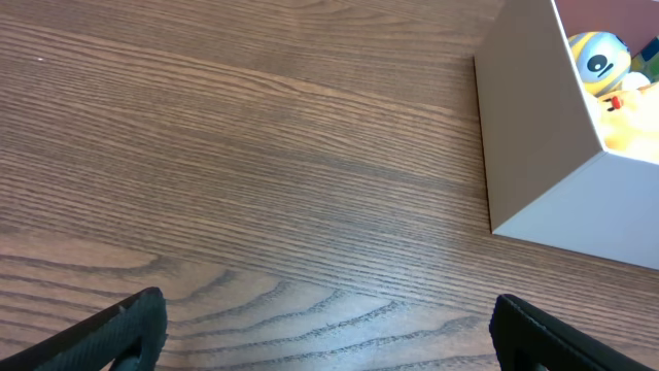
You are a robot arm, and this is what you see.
| the round toy located at (600, 52) camera depth | 25.6 cm |
| the round toy located at (600, 52) offset left or right of the jaws | 20.9 cm right |
| the round toy located at (600, 52) vertical alignment error from the gripper axis, hand camera | 5.3 cm up |
